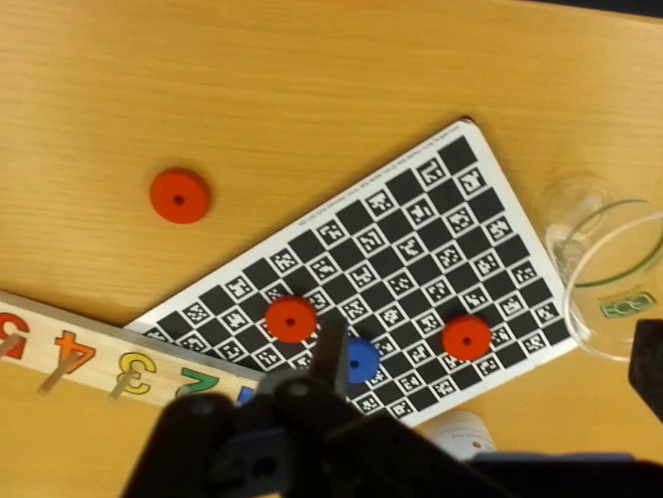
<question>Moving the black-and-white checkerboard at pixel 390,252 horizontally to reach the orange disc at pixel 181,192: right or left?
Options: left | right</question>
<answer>left</answer>
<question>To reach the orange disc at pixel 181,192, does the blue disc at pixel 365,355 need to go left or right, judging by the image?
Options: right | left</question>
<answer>left</answer>
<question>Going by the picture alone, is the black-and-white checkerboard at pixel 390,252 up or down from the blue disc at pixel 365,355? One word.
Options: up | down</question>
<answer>up</answer>
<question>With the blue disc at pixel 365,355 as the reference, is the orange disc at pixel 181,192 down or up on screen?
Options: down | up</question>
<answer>up</answer>
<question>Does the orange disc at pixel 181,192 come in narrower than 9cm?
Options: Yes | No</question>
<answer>Yes</answer>
